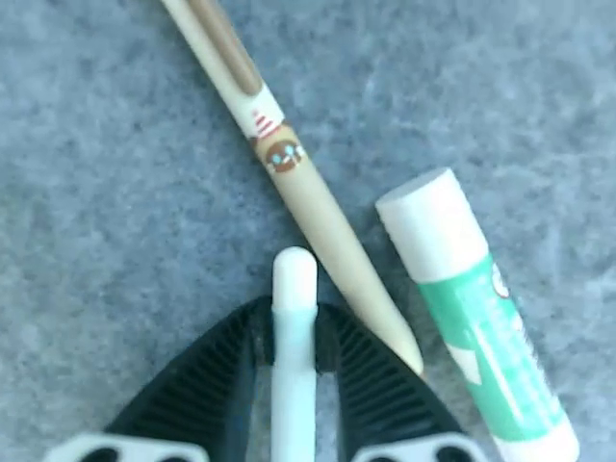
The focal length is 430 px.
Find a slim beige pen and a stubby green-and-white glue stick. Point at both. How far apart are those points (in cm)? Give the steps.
Slim beige pen: pixel (204, 24), depth ≈ 9.1 cm
Stubby green-and-white glue stick: pixel (426, 216), depth ≈ 9.5 cm
Offset in the image plane ≈ 6.2 cm
Depth offset = 9.5 − 9.1 = 0.4 cm
Total distance = √(offset in the image plane² + depth offset²) = √(6.2² + 0.4²) = 6.2 cm
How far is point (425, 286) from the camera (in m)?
0.10
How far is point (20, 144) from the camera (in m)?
0.10
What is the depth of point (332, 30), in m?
0.10
